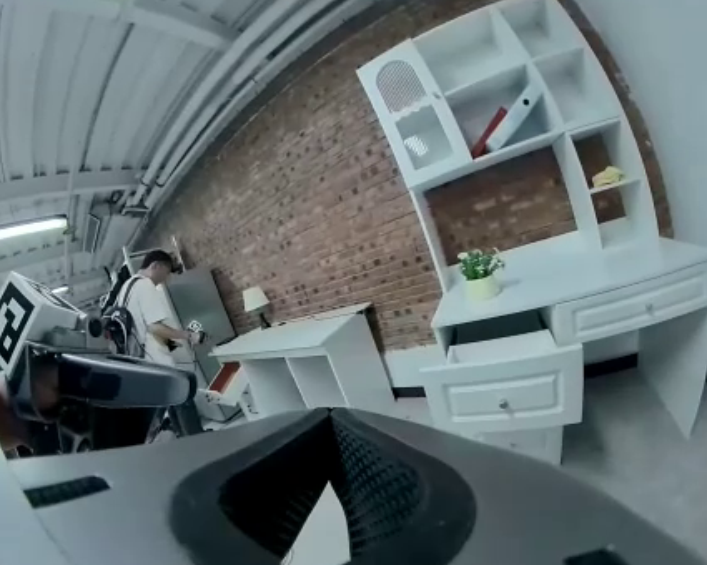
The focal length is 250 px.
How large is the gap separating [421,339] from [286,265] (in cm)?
114.1

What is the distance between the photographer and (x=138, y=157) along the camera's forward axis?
202.6cm

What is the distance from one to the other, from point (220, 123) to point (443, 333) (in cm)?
236.6

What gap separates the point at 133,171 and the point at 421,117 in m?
3.096

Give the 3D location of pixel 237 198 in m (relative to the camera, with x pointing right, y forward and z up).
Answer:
(-1.005, 1.988, 0.739)

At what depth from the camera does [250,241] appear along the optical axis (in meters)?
2.038

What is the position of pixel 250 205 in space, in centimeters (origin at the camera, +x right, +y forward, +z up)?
(-85.2, 193.5, 65.0)

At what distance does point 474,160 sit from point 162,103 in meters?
2.475

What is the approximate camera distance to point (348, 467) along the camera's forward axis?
87 mm

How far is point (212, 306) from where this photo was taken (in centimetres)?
223.7

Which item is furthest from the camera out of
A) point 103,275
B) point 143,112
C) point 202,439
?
point 103,275

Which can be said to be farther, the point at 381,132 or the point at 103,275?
the point at 103,275

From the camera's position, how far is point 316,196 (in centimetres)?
165.0

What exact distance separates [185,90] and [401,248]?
7.358 feet

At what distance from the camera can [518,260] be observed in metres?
1.069

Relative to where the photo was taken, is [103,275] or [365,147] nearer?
[365,147]

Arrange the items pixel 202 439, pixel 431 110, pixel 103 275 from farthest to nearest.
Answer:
pixel 103 275, pixel 431 110, pixel 202 439

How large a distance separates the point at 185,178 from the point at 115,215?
3.831ft

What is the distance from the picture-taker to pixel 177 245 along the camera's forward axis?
253.9 cm

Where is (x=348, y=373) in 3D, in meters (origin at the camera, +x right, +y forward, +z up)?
(-0.023, 1.292, -0.485)

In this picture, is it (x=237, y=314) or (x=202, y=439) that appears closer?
(x=202, y=439)

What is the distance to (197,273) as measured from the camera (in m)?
2.189

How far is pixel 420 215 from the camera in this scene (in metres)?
1.107
